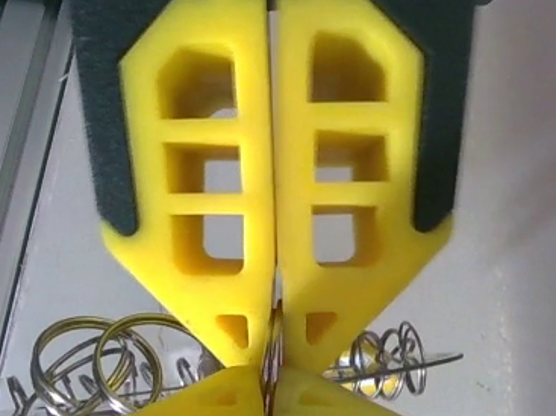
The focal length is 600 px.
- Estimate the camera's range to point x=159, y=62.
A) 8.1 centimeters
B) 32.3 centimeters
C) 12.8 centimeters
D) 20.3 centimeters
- A
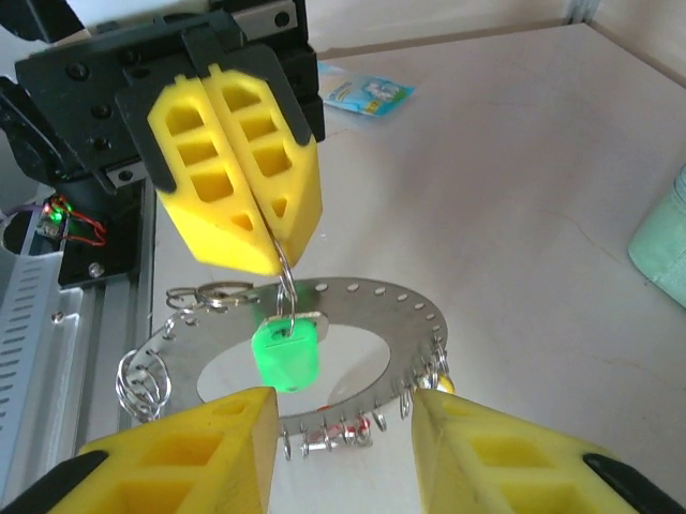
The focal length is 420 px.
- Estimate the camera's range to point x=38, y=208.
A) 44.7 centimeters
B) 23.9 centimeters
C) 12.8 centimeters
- A
